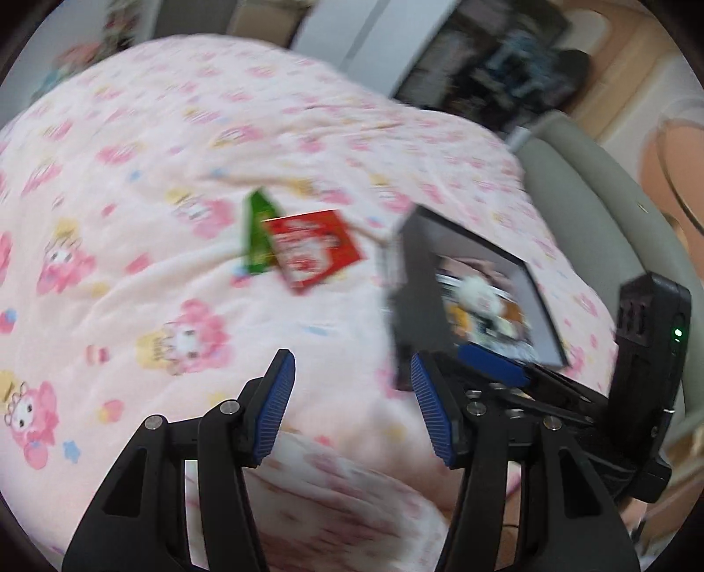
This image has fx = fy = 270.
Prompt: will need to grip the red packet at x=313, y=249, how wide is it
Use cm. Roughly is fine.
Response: 9 cm

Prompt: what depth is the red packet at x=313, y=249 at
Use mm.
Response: 328 mm

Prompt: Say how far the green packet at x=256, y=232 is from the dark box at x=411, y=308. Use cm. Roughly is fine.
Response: 20 cm

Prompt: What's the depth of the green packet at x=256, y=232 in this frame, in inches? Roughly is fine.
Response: 11 in

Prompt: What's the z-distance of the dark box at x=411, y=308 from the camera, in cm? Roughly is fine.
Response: 31 cm

